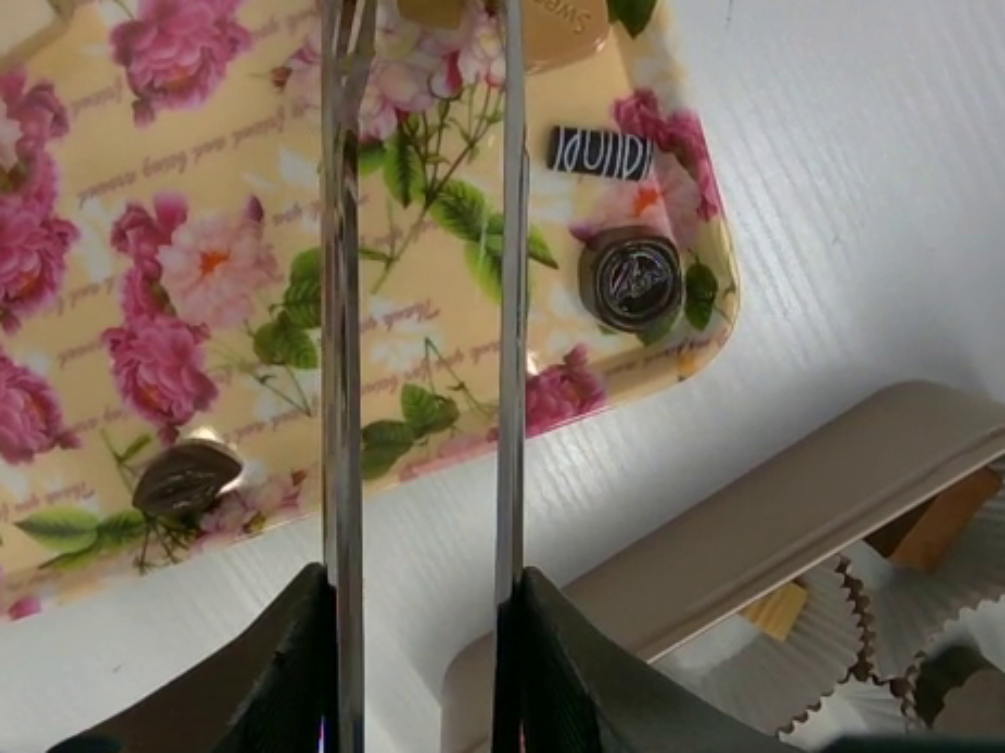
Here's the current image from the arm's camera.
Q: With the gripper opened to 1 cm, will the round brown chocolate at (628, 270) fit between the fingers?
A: Nope
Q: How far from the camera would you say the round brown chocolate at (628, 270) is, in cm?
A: Around 22.0 cm.
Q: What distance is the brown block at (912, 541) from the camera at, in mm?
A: 233 mm from the camera.
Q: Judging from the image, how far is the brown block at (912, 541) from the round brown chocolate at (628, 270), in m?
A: ~0.109 m
